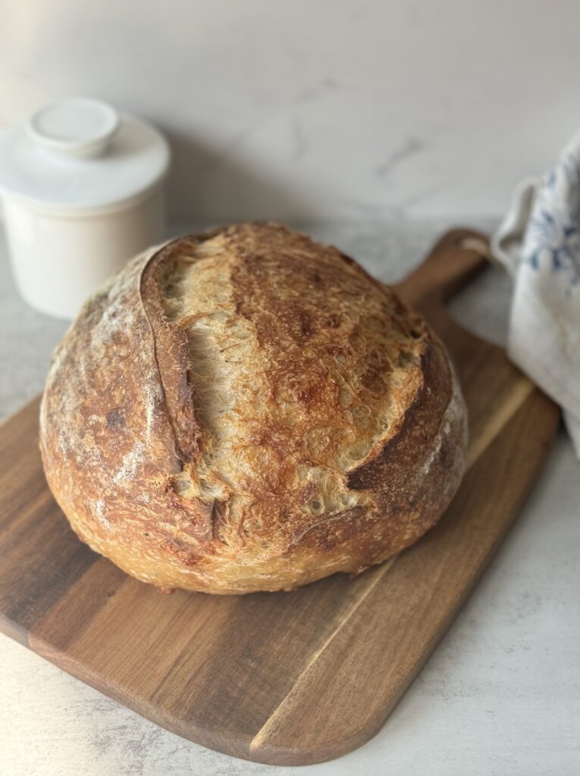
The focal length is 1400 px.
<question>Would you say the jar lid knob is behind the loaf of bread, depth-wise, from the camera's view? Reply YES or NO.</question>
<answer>YES</answer>
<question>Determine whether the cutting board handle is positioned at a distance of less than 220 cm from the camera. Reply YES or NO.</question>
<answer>YES</answer>
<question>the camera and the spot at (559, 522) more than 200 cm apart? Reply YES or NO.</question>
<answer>NO</answer>
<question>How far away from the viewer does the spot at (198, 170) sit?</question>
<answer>The spot at (198, 170) is at a depth of 99.9 cm.</answer>
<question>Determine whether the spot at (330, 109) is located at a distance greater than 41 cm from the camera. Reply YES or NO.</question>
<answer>YES</answer>
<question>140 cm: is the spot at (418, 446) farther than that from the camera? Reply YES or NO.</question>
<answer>NO</answer>
